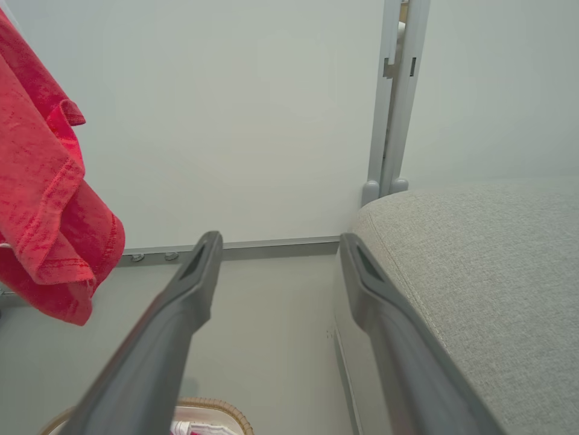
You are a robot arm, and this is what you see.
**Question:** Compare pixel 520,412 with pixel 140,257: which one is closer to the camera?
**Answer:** pixel 520,412

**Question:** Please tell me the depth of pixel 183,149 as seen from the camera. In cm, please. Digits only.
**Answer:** 65.1

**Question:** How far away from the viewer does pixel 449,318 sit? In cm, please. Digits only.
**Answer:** 25.9

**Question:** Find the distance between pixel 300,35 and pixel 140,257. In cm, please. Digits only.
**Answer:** 68.2

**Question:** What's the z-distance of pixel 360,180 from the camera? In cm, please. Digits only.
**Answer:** 70.4

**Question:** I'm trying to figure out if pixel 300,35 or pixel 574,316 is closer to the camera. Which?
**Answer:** pixel 574,316

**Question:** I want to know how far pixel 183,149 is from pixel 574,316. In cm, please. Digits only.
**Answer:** 65.8

